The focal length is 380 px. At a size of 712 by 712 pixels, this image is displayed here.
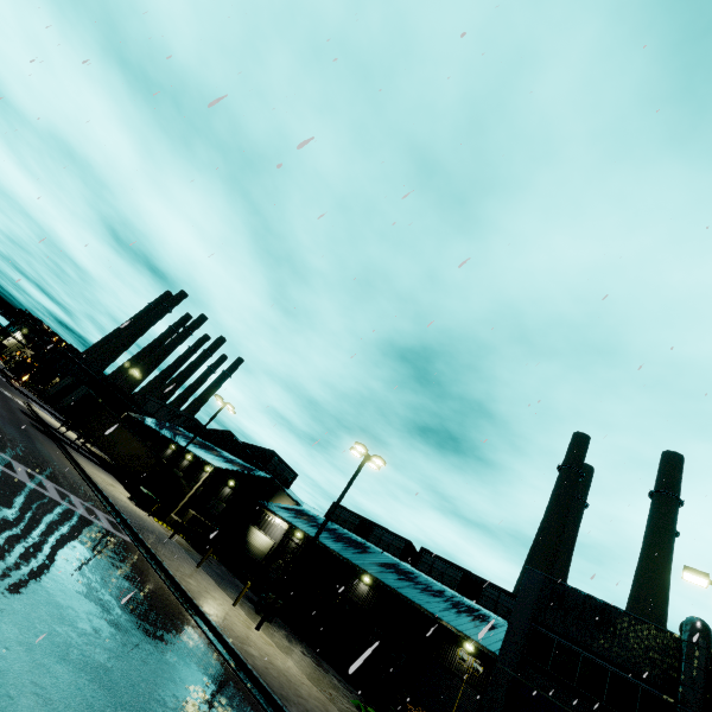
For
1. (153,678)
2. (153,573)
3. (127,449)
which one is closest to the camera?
(153,678)

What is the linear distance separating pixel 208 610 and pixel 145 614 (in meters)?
4.58

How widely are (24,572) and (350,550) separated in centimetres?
2571

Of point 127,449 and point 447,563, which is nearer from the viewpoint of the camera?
point 447,563

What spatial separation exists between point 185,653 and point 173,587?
5737 mm

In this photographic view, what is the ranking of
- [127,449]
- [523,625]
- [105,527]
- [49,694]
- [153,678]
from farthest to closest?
[127,449], [523,625], [105,527], [153,678], [49,694]

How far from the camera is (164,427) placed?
1838 inches

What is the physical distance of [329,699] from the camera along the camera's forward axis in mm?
15912

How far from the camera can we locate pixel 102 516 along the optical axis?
1872cm

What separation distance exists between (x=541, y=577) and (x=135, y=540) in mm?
21234

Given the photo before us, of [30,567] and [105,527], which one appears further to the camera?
[105,527]

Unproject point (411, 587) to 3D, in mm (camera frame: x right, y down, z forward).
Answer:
(3894, 16426, 26393)

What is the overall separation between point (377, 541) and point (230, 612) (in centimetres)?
2311

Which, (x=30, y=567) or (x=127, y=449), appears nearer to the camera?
(x=30, y=567)

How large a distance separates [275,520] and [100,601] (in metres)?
30.6

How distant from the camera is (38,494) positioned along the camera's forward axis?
14.8 m

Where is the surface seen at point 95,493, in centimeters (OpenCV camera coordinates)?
(-1535, 823, 2271)

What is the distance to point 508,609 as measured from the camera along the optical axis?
28993mm

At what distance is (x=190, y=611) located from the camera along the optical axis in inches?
552

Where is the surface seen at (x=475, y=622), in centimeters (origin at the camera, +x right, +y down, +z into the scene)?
(766, 1720, 2399)

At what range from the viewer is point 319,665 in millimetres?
21407

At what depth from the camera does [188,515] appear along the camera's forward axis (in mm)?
31265

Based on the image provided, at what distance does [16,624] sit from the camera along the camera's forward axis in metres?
6.66
